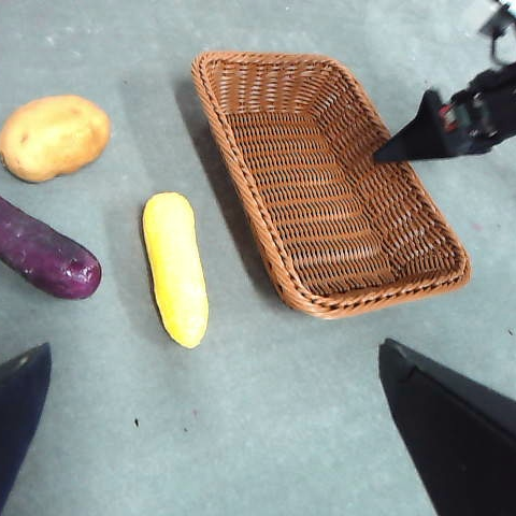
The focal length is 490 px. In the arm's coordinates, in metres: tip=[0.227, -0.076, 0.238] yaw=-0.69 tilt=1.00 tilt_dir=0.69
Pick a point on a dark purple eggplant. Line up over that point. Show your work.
Dark purple eggplant: pixel (10, 228)
Spot straight below the gripper: (114, 500)
Offset right in the picture: about -0.099 m
Offset up in the picture: about 0.167 m
Picture right, in the arm's axes = (cos(yaw), sin(yaw)) = (cos(-0.69), sin(-0.69)) = (0.771, -0.637)
Picture up, in the arm's axes = (-sin(yaw), cos(yaw)) = (0.637, 0.771)
Move = offset right * picture right + offset up * picture up = -0.099 * (0.771, -0.637) + 0.167 * (0.637, 0.771) = (0.030, 0.192) m
Target = tip + move = (0.227, -0.076) + (0.030, 0.192) = (0.257, 0.116) m
Distance to move = sqrt(0.030^2 + 0.192^2) = 0.194 m
Lined up before the move (within 0.02 m)? 0.194 >= 0.02, so no
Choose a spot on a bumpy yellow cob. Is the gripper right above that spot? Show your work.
Bumpy yellow cob: pixel (175, 268)
Spot straight below the gripper: (114, 500)
Offset right in the picture: about 0.023 m
Offset up in the picture: about 0.156 m
Picture right, in the arm's axes = (cos(yaw), sin(yaw)) = (cos(-0.69), sin(-0.69)) = (0.771, -0.637)
Picture up, in the arm's axes = (-sin(yaw), cos(yaw)) = (0.637, 0.771)
Move = offset right * picture right + offset up * picture up = 0.023 * (0.771, -0.637) + 0.156 * (0.637, 0.771) = (0.117, 0.106) m
Target = tip + move = (0.227, -0.076) + (0.117, 0.106) = (0.344, 0.030) m
Distance to move = sqrt(0.117^2 + 0.106^2) = 0.158 m
Lined up (within 0.02 m)? 0.158 >= 0.02, so no
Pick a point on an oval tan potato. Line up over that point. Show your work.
Oval tan potato: pixel (53, 137)
Spot straight below the gripper: (114, 500)
Offset right in the picture: about -0.084 m
Offset up in the picture: about 0.248 m
Picture right, in the arm's axes = (cos(yaw), sin(yaw)) = (cos(-0.69), sin(-0.69)) = (0.771, -0.637)
Picture up, in the arm's axes = (-sin(yaw), cos(yaw)) = (0.637, 0.771)
Move = offset right * picture right + offset up * picture up = -0.084 * (0.771, -0.637) + 0.248 * (0.637, 0.771) = (0.093, 0.245) m
Target = tip + move = (0.227, -0.076) + (0.093, 0.245) = (0.320, 0.169) m
Distance to move = sqrt(0.093^2 + 0.245^2) = 0.262 m
Lined up before the move (within 0.02 m)? 0.262 >= 0.02, so no
